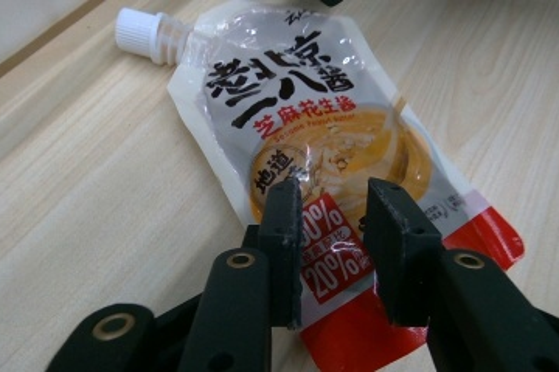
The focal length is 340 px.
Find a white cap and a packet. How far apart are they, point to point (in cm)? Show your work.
White cap: at (135, 33), depth ≈ 13.8 cm
Packet: at (294, 110), depth ≈ 13.0 cm
Gap across the image ≈ 7.4 cm
Depth gap = 13.8 - 13.0 = 0.8 cm
Distance = √(gap across the image² + depth gap²) = √(7.4² + 0.8²) = 7.4 cm
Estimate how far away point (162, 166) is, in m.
0.13
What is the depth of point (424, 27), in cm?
18.6
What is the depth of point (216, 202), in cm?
13.1
